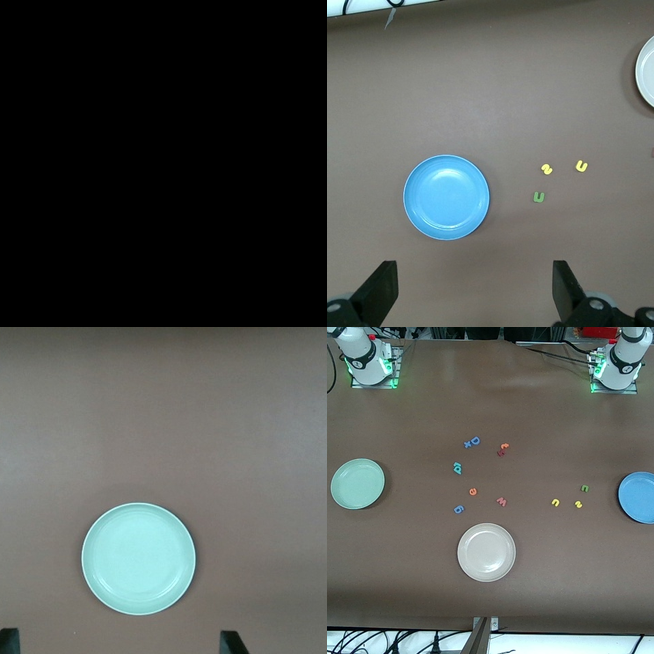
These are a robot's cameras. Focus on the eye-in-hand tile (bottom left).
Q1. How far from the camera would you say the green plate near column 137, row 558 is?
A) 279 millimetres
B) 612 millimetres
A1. B

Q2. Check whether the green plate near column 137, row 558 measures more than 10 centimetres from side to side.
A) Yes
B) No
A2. A

